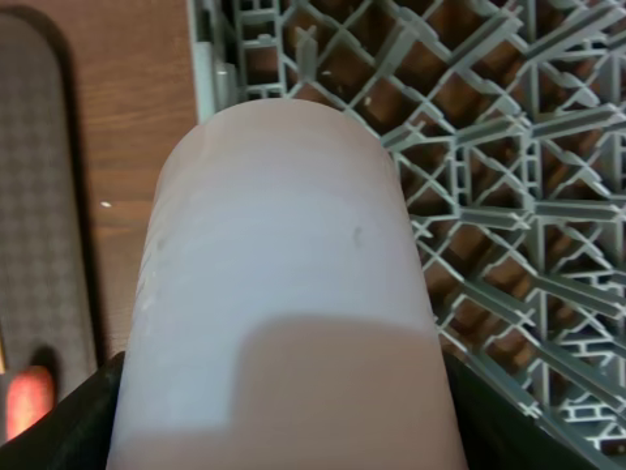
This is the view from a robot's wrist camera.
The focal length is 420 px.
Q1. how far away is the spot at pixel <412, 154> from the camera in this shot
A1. approximately 30.4 centimeters

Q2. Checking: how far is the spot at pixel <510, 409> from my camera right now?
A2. approximately 7.0 centimeters

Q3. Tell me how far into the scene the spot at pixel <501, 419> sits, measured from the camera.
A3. approximately 6.7 centimeters

